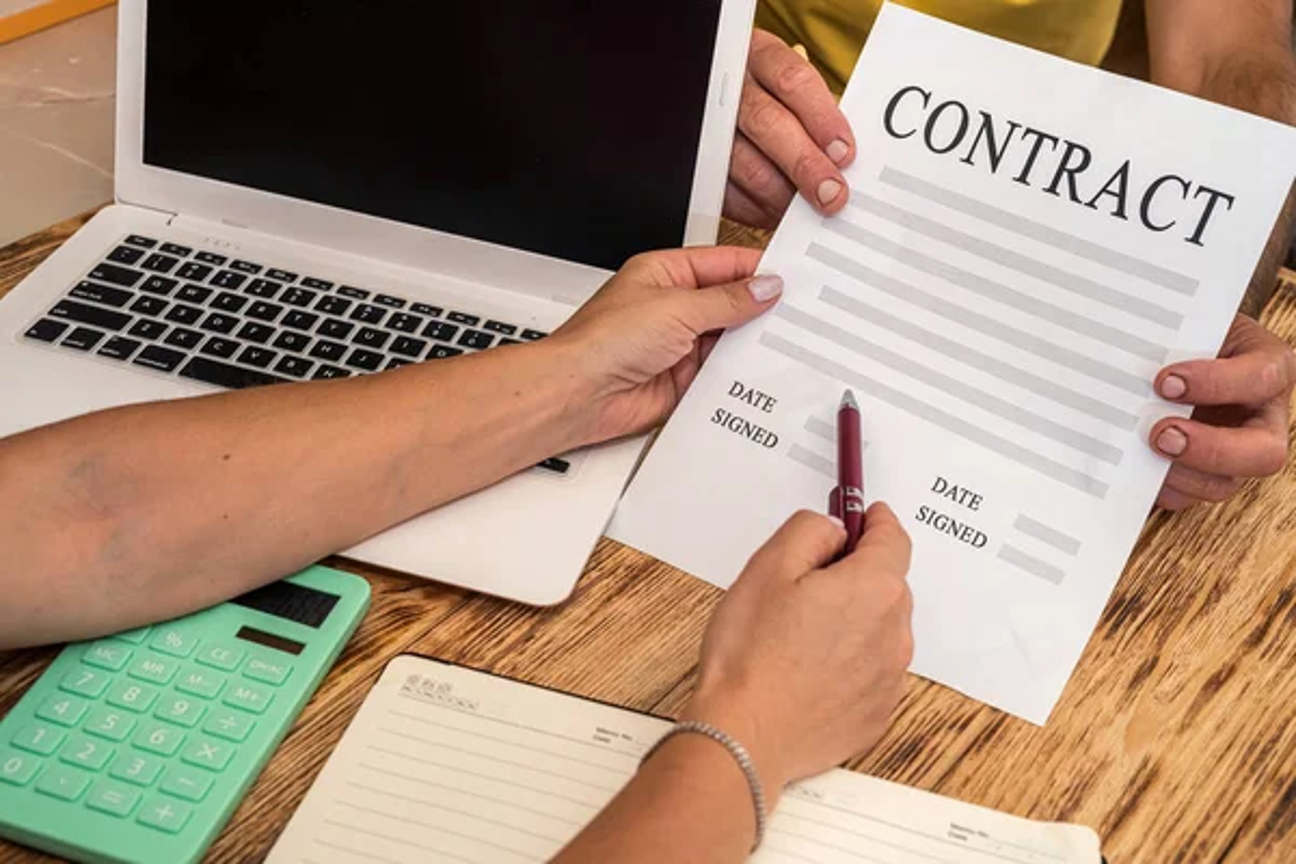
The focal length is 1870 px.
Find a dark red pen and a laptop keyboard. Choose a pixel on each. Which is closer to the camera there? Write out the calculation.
Dark red pen: at (849, 474), depth ~ 85.2 cm
Laptop keyboard: at (253, 322), depth ~ 96.8 cm
Depths: 85.2 < 96.8
Answer: dark red pen
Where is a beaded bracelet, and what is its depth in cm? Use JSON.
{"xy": [737, 759], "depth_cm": 74.3}
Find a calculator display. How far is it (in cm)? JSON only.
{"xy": [290, 603], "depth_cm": 83.6}
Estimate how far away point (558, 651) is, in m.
0.842
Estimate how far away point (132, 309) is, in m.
0.973
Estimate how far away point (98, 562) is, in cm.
80.2
